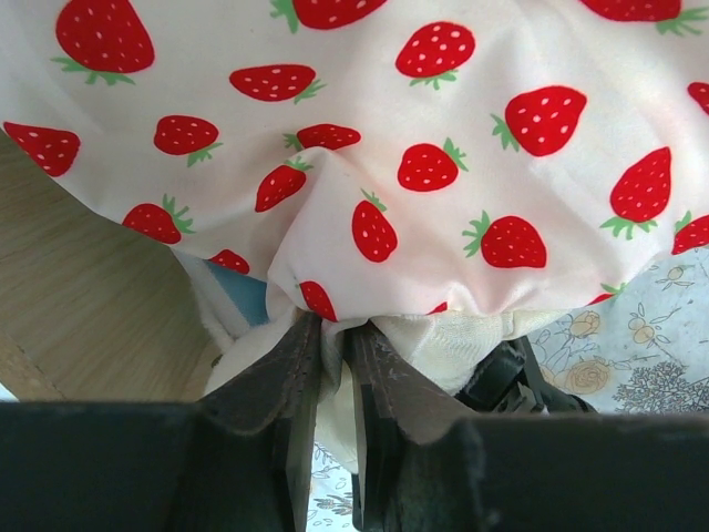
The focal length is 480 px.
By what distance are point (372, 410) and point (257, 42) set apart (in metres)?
0.078

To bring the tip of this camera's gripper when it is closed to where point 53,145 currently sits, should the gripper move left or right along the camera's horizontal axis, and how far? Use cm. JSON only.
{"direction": "left", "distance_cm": 6.7}

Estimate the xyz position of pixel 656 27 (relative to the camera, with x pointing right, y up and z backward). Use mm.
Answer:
(62, 49, -98)

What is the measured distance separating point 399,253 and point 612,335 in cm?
23.1

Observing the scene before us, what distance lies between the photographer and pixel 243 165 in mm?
115

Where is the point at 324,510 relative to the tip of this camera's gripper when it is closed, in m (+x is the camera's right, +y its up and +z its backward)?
(-0.018, -0.160, -0.198)

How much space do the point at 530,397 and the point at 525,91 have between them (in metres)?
0.113

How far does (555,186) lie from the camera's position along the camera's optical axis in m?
0.113

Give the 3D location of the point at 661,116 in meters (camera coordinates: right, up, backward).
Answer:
(0.069, 0.034, -0.107)

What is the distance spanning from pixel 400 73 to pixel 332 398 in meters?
0.089

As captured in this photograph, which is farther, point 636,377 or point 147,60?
point 636,377

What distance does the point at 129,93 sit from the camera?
0.105 meters

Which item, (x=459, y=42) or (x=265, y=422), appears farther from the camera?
(x=459, y=42)

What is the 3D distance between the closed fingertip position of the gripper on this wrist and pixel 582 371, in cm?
21.9

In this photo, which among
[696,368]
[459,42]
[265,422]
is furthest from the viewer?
[696,368]

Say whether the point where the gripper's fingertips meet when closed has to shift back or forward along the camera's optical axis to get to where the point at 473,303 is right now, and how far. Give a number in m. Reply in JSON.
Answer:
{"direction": "back", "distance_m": 0.020}

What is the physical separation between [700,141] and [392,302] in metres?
0.081

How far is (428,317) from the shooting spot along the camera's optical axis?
0.126 metres

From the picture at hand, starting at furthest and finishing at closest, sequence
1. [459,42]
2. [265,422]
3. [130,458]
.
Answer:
1. [459,42]
2. [265,422]
3. [130,458]

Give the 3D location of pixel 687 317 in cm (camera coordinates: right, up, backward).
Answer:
(20.2, -3.1, -28.9)

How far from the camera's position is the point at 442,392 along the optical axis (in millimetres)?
87

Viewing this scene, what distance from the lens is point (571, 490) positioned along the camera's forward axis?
30 millimetres

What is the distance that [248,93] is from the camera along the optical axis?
0.349 feet

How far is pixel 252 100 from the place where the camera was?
107 millimetres

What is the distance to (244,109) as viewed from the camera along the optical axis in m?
0.109

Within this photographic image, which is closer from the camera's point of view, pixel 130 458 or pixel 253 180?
pixel 130 458
